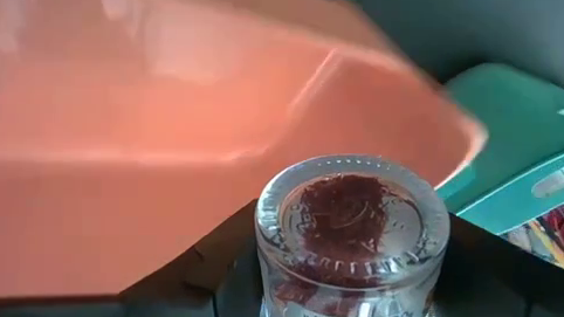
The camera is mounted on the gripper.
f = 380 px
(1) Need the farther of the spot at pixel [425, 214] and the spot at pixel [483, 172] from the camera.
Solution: spot at pixel [483, 172]
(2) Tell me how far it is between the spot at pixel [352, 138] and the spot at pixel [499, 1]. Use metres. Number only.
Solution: 0.116
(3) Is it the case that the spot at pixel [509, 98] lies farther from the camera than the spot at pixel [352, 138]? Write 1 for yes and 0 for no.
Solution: 1
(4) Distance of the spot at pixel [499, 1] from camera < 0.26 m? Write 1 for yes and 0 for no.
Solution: 1
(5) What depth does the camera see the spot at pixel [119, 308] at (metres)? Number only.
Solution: 0.035
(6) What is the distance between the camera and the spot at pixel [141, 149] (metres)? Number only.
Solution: 0.186
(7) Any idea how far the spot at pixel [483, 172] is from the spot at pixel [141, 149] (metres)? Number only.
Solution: 0.180
